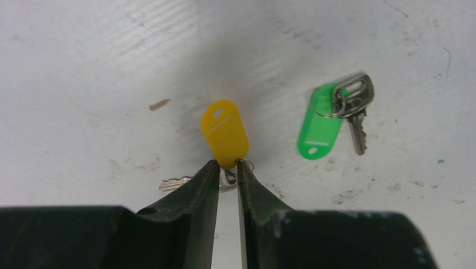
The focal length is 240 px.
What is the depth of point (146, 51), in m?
0.12
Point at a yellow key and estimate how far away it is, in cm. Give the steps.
Pixel: (223, 131)
Endpoints: (208, 142), (242, 125)
Apparent span = sqrt((242 - 208)^2 + (142 - 125)^2) = 38 px
Physical span: about 2.0 cm
Distance from the camera = focal length * physical span / apparent span = 240 * 2.0 / 38 = 12.6 cm
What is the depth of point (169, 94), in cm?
13.0
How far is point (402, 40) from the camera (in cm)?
12.2
